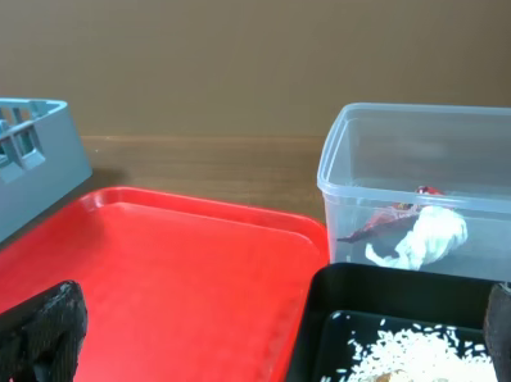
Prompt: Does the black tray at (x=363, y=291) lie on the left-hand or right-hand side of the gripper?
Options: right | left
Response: right

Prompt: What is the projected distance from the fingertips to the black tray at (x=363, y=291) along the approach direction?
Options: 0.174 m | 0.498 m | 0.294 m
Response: 0.174 m

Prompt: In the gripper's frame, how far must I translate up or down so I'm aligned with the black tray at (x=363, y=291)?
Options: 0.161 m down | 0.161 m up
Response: 0.161 m down

